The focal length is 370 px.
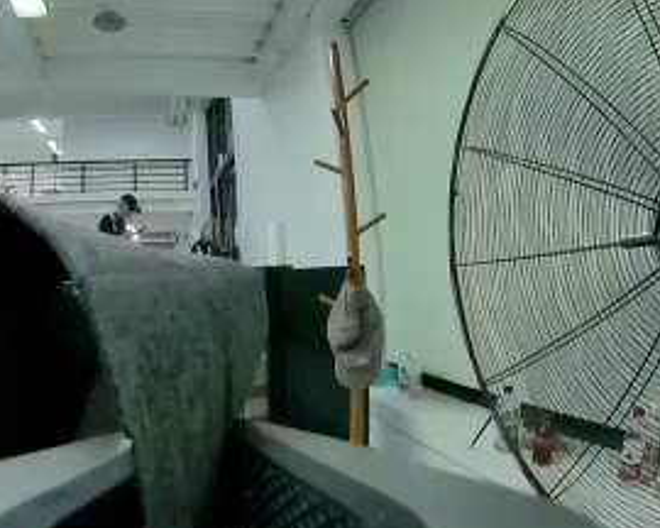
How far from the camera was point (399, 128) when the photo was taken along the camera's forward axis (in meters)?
1.890

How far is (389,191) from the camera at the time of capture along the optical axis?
202.1cm

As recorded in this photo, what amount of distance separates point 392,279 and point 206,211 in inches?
165.10

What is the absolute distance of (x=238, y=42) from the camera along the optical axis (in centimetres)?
264.0

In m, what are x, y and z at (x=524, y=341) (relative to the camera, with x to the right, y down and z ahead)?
(0.722, 0.280, 1.365)

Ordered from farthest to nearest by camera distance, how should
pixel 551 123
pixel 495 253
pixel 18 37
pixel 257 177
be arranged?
1. pixel 257 177
2. pixel 18 37
3. pixel 495 253
4. pixel 551 123

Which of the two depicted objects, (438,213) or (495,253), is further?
(438,213)

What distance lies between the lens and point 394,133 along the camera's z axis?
75.91 inches

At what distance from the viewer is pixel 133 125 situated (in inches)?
207.24

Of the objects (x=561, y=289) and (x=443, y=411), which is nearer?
(x=561, y=289)

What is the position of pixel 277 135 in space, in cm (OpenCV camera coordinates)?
(-39.3, -103.9, 287.6)

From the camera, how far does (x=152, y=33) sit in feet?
7.354

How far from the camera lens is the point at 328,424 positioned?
1293mm

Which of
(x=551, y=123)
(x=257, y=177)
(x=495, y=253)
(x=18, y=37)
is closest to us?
(x=551, y=123)

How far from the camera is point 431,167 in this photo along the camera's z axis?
5.659 feet

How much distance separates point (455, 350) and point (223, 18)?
101.70 inches

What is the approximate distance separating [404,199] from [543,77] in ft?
2.904

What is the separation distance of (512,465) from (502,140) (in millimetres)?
1112

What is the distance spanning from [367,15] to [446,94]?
833mm

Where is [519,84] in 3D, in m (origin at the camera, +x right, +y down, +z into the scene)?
(0.716, -0.626, 1.268)

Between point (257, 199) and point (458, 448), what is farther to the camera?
point (257, 199)

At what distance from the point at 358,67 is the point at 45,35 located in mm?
2270

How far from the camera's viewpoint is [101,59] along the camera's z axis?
2346 mm
